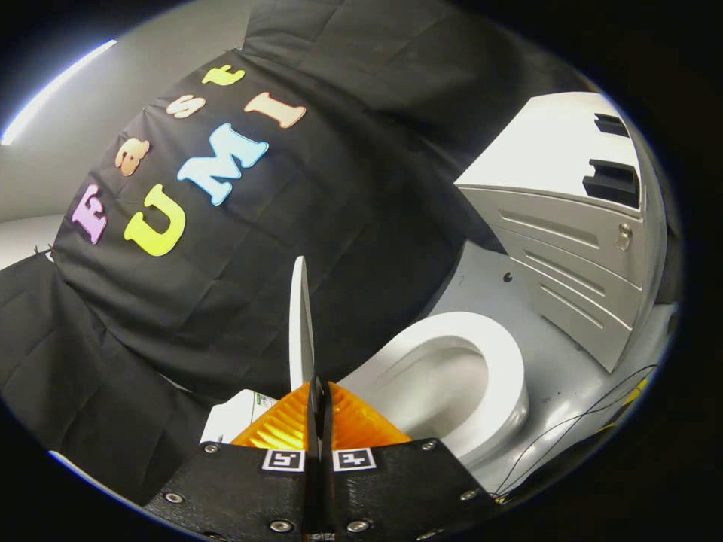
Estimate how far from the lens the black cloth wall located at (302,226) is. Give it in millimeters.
977 millimeters
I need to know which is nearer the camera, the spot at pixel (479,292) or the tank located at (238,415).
the tank located at (238,415)
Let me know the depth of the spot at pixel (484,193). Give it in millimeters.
392 millimeters
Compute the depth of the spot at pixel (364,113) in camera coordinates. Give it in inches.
35.3 inches
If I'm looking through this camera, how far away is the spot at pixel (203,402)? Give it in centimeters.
79.0 centimeters
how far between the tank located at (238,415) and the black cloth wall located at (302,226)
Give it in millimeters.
815 millimeters
